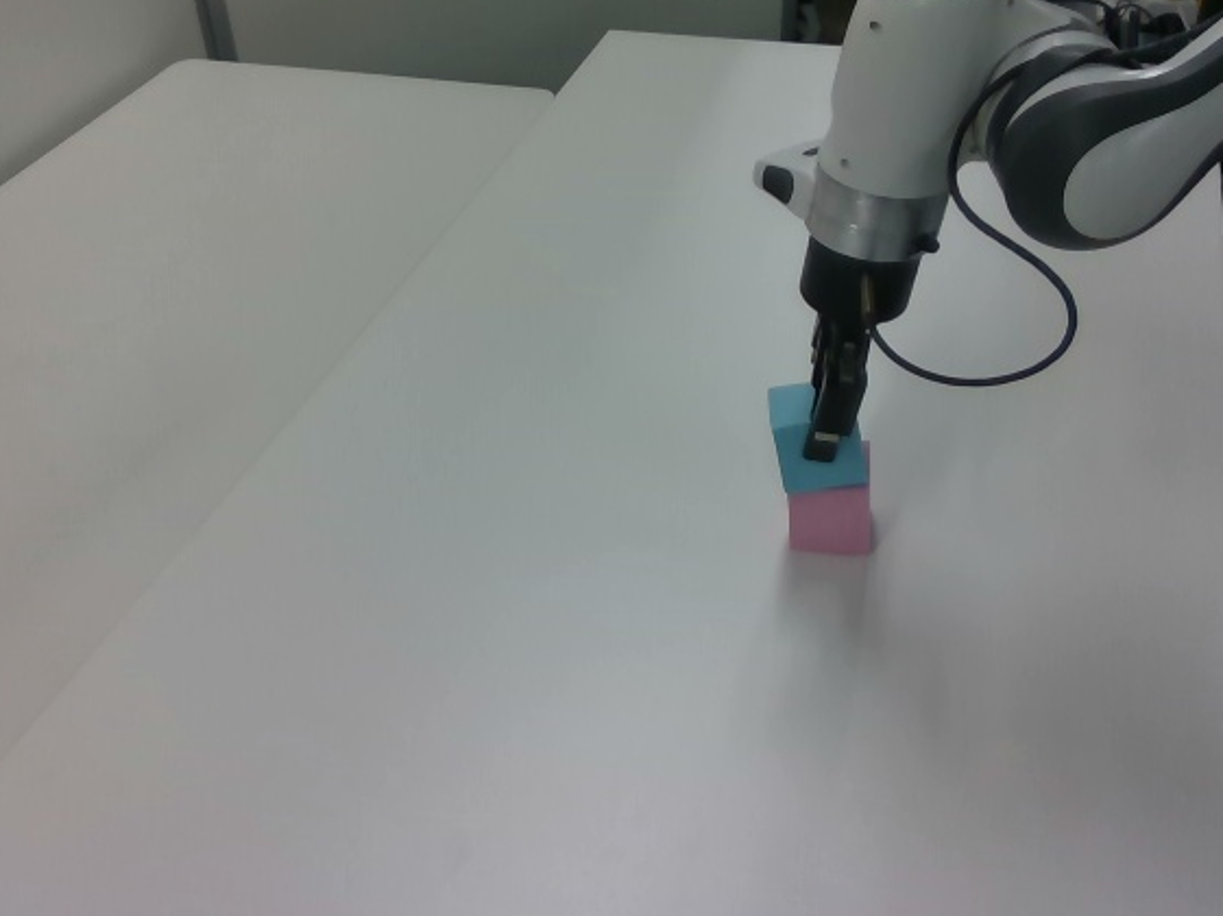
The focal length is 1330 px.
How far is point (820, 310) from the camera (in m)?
0.899
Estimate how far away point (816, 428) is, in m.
0.924
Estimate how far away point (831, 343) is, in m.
0.910
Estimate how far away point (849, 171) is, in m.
0.828
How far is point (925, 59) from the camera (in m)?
0.769
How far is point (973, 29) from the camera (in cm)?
76.4
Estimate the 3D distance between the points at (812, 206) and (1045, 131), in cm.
17.3
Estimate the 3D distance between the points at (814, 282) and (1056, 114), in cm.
20.5
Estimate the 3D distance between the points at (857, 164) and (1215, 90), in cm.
19.9
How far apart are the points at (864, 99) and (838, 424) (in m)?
0.235
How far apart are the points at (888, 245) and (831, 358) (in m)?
0.099
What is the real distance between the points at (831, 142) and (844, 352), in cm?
14.6
